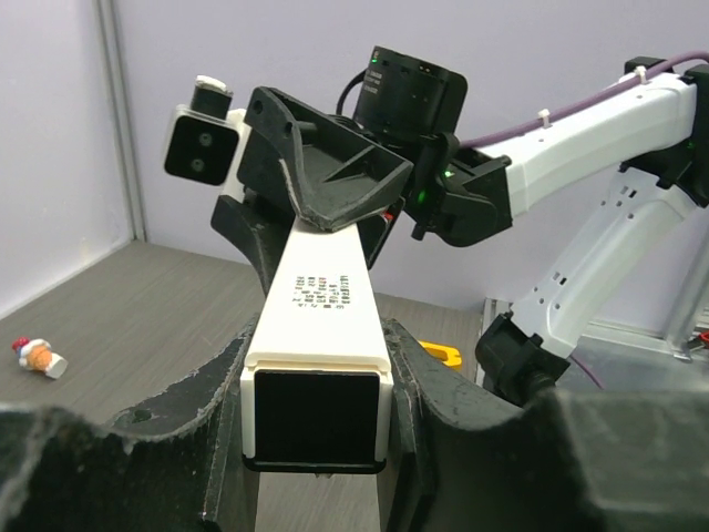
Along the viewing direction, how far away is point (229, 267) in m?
approx. 0.899 m
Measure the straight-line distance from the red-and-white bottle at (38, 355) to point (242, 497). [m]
approx. 0.642 m
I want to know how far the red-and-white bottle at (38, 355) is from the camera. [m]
approx. 0.599 m
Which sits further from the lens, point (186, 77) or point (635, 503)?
point (186, 77)
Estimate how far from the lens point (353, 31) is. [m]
approx. 0.724 m
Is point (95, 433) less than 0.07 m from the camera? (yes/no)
yes
